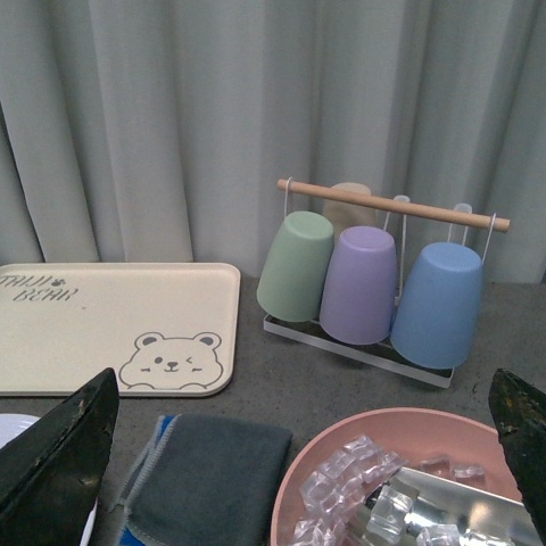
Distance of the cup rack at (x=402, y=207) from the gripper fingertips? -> approx. 43.9 cm
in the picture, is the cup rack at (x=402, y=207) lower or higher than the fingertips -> higher
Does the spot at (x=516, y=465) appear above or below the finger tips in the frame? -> below
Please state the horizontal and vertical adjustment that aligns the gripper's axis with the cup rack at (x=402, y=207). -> 15.0 cm to the right, then 11.3 cm down
